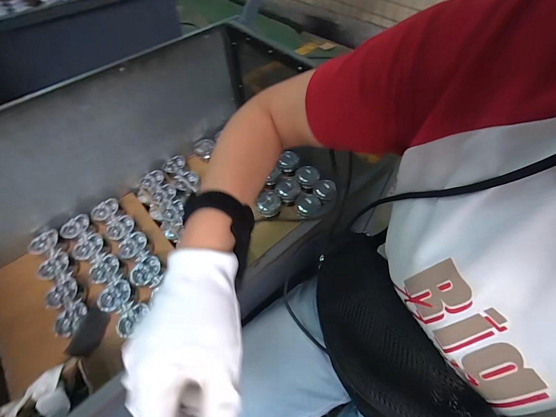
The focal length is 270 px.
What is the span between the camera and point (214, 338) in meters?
0.179

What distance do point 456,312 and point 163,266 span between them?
761 millimetres

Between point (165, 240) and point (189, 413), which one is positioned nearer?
point (189, 413)

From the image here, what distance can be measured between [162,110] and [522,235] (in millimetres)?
958

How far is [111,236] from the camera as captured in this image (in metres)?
0.821

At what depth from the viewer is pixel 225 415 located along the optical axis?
169mm

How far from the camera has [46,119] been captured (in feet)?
2.172

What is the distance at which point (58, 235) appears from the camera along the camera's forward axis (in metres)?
0.841

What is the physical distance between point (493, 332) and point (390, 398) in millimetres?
89

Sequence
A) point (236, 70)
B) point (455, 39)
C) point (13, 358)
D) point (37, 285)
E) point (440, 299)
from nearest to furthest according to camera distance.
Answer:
point (455, 39), point (440, 299), point (13, 358), point (37, 285), point (236, 70)

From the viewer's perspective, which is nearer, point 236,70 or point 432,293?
point 432,293

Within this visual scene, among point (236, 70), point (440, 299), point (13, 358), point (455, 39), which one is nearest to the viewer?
point (455, 39)

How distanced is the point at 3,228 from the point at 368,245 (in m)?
1.010

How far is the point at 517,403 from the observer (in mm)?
175

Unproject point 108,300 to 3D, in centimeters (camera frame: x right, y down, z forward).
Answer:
(-45.6, 24.8, 71.9)

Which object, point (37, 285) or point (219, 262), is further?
point (37, 285)

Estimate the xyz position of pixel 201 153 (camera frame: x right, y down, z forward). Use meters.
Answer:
(-0.286, -0.206, 0.998)

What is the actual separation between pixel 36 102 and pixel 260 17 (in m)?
1.919

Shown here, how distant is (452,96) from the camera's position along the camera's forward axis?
162mm

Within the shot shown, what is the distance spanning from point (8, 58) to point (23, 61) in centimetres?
4.9

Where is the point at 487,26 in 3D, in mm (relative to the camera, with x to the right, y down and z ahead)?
(114, -99, 145)

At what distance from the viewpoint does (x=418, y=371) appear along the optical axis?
21.4 cm

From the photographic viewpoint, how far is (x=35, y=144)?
0.684 m
